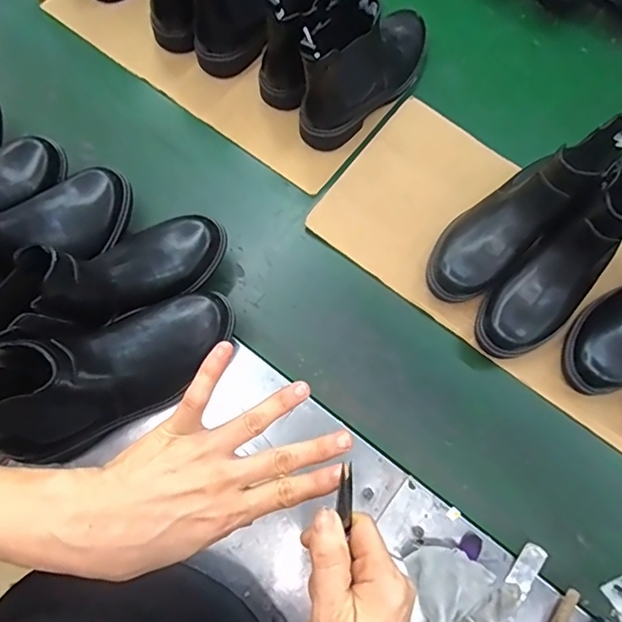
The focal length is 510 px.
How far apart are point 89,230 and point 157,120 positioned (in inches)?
8.89

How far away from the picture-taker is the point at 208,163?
710 millimetres

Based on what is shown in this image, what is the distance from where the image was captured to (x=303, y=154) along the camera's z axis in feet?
2.341

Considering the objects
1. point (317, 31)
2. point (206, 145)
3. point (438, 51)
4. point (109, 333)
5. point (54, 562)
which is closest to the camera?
point (54, 562)

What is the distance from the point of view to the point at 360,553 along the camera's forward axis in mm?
299

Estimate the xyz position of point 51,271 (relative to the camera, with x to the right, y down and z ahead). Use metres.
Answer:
(-0.222, -0.034, 0.433)

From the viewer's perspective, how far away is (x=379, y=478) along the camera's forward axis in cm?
55.4

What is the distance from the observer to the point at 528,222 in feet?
1.969

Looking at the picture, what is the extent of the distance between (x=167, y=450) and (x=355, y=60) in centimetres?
51.8

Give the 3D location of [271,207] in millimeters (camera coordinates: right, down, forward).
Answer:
(-54, -142, 696)

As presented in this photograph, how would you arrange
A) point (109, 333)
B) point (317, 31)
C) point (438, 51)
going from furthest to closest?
point (438, 51) → point (317, 31) → point (109, 333)

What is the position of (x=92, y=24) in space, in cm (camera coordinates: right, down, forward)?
(-33.9, -44.4, 78.9)

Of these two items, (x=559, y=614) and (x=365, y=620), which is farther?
(x=559, y=614)

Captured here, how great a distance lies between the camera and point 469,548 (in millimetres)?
528

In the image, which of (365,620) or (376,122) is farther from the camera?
(376,122)

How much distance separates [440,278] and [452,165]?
0.163 metres

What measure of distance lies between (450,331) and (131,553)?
0.481 metres

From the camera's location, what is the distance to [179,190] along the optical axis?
27.43 inches

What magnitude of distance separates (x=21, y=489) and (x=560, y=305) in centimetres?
56.9

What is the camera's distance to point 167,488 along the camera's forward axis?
0.933 ft

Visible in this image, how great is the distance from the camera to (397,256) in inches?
26.21

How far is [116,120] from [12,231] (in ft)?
0.874

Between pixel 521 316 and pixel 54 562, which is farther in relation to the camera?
pixel 521 316
